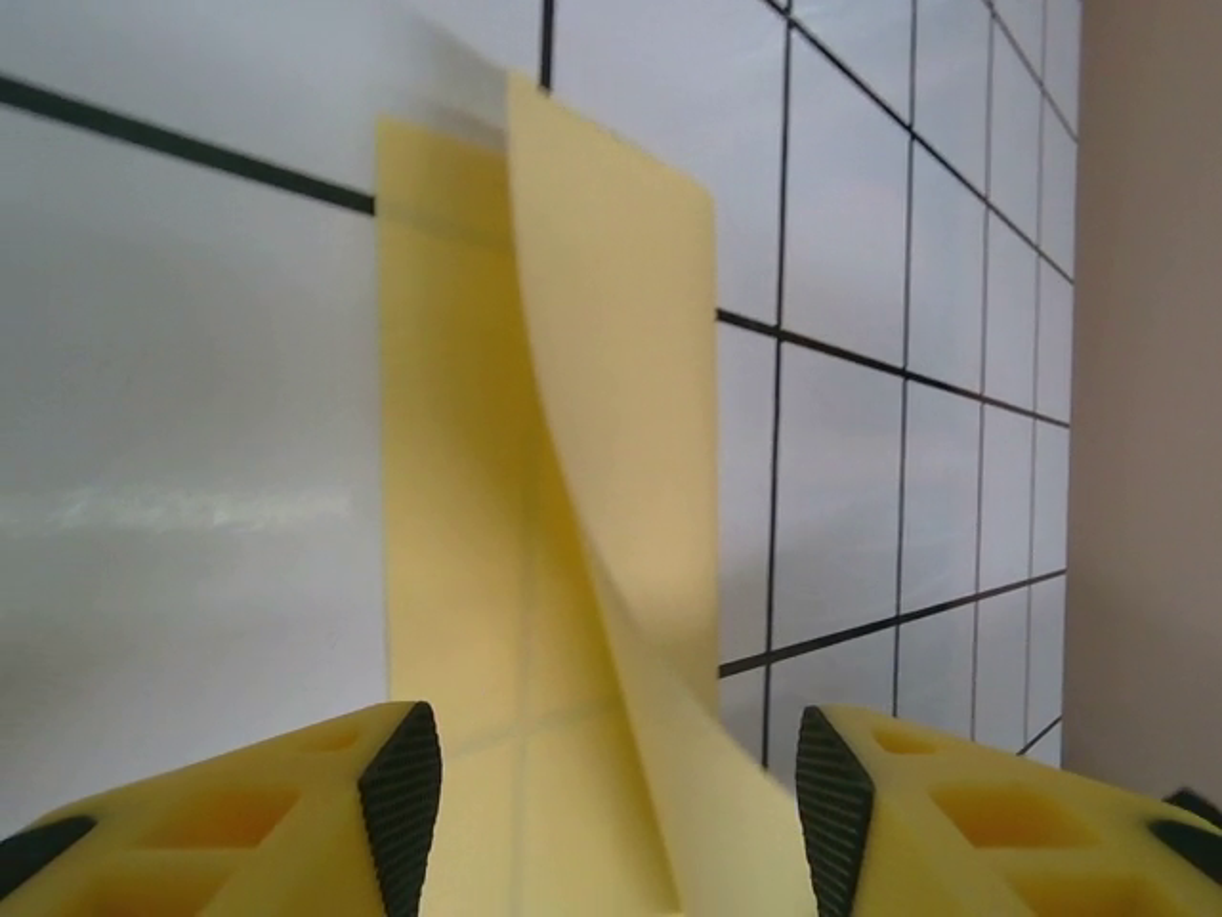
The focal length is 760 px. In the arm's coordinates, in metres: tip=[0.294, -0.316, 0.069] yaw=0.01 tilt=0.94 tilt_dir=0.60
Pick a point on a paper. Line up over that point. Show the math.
Paper: pixel (548, 411)
Going straight down, the gripper lands at: (363, 658)
Offset right in the picture ≈ 0.043 m
Offset up in the picture ≈ 0.046 m
Picture right, in the arm's axes = (cos(yaw), sin(yaw)) = (cos(0.01), sin(0.01)) = (1.000, 0.010)
Picture up, in the arm's axes = (-sin(yaw), cos(yaw)) = (-0.010, 1.000)
Move = offset right * picture right + offset up * picture up = 0.043 * (1.000, 0.010) + 0.046 * (-0.010, 1.000) = (0.043, 0.046) m
Goal = tip + move = (0.294, -0.316) + (0.043, 0.046) = (0.337, -0.270) m
Distance to move = sqrt(0.043^2 + 0.046^2) = 0.063 m
Lined up to begin with (within 0.02 m)? 0.063 >= 0.02, so no
